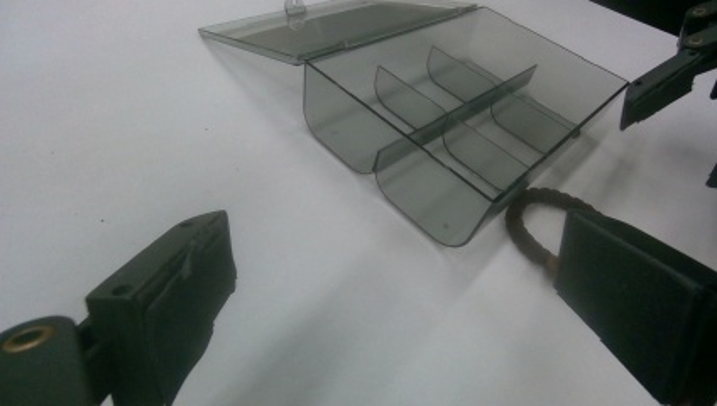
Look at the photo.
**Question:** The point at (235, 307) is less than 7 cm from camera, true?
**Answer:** No.

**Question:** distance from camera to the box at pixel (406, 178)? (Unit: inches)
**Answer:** Approximately 7.0 in.

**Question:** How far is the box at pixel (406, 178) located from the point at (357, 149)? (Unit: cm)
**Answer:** Approximately 3.4 cm.

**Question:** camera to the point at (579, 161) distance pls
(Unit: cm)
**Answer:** Approximately 25.4 cm.

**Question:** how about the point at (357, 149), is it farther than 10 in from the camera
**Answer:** No.

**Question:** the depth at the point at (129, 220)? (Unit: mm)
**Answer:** Approximately 165 mm.

